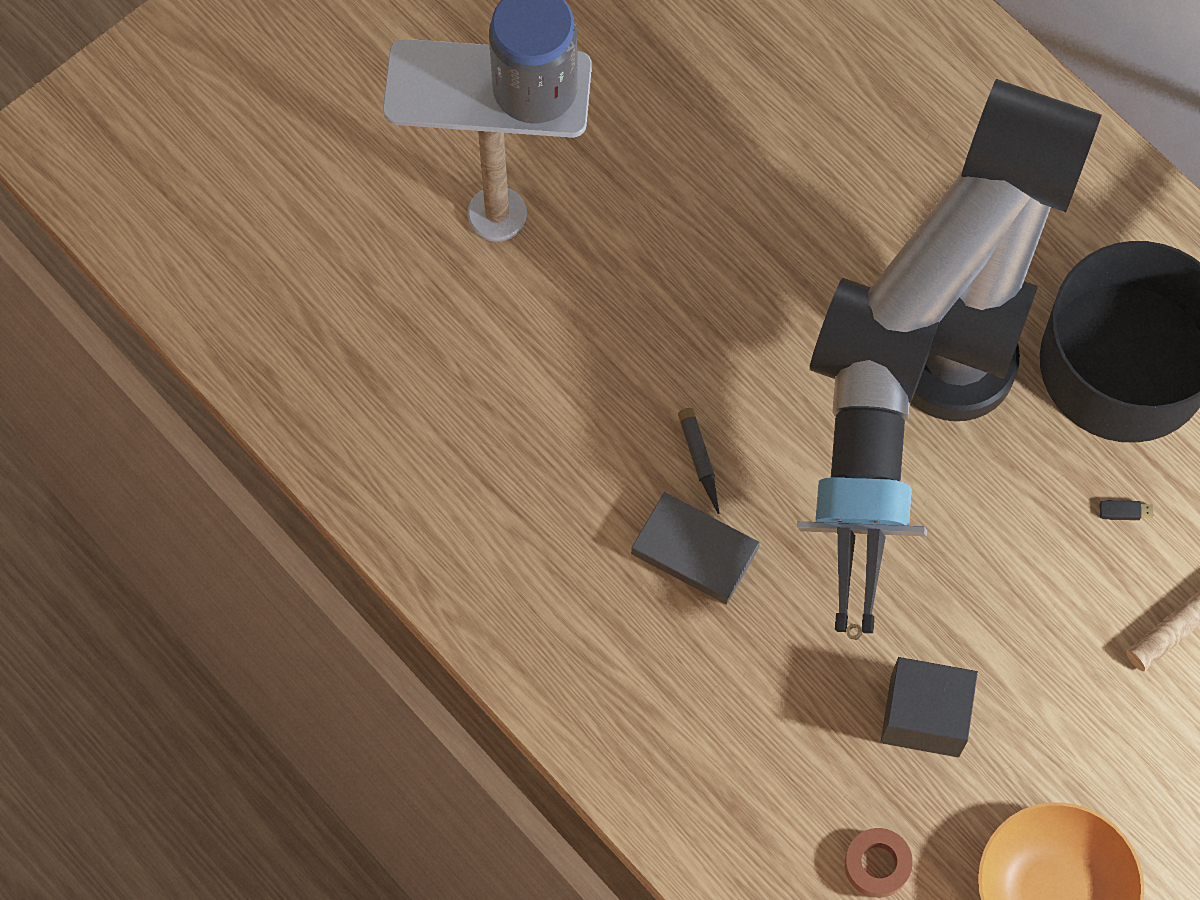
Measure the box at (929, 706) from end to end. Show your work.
Actual size: about 8.2 cm
Opposite edges: (921, 750), (937, 664)
Size in pixels = sqrt((937 - 921)^2 + (750 - 664)^2) = 87 px
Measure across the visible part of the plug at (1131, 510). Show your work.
Actual size: about 5.0 cm
Opposite edges: (1100, 510), (1153, 510)
Size in pixels = 1153 - 1100 = 53 px
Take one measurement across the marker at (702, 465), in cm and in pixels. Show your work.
Actual size: about 10.5 cm
Opposite edges: (684, 409), (718, 513)
Size in pixels = sqrt((718 - 684)^2 + (513 - 409)^2) = 109 px
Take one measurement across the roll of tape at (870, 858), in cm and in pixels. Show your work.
Actual size: about 5.8 cm
Opposite edges: (849, 848), (908, 877)
Size in pixels = sqrt((908 - 849)^2 + (877 - 848)^2) = 66 px
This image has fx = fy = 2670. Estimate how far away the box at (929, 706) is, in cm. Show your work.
Distance = focal length * actual size / size in pixels = 2670 * 8.2 / 87 = 251.7 cm
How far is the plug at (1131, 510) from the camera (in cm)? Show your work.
Distance = focal length * actual size / size in pixels = 2670 * 5.0 / 53 = 251.9 cm
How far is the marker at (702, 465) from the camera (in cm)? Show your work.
Distance = focal length * actual size / size in pixels = 2670 * 10.5 / 109 = 257.2 cm
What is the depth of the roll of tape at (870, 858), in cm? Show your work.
Distance = focal length * actual size / size in pixels = 2670 * 5.8 / 66 = 234.6 cm
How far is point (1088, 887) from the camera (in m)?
2.39
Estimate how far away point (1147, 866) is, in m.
2.40
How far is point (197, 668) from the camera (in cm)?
336.4
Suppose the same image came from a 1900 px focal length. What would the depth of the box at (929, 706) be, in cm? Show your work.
Distance = focal length * actual size / size in pixels = 1900 * 8.2 / 87 = 179.1 cm
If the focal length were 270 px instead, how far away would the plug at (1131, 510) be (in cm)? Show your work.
Distance = focal length * actual size / size in pixels = 270 * 5.0 / 53 = 25.5 cm
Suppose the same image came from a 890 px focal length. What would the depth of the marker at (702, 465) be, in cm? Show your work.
Distance = focal length * actual size / size in pixels = 890 * 10.5 / 109 = 85.7 cm
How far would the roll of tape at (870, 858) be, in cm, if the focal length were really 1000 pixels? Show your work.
Distance = focal length * actual size / size in pixels = 1000 * 5.8 / 66 = 87.9 cm
